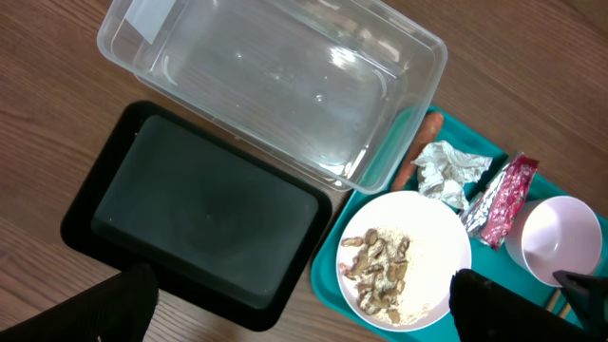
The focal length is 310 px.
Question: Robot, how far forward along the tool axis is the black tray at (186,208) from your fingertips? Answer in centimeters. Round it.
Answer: The forward distance from the fingertips along the gripper's pointing direction to the black tray at (186,208) is 26 cm.

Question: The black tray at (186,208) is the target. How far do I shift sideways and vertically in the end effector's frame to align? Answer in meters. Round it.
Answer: The in-plane displacement from the gripper axis to the black tray at (186,208) amounts to 0.15 m left and 0.14 m down.

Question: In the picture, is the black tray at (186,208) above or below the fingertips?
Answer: The black tray at (186,208) appears above the fingertips in the picture.

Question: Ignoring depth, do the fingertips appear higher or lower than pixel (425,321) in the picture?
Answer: The fingertips are higher in the picture.

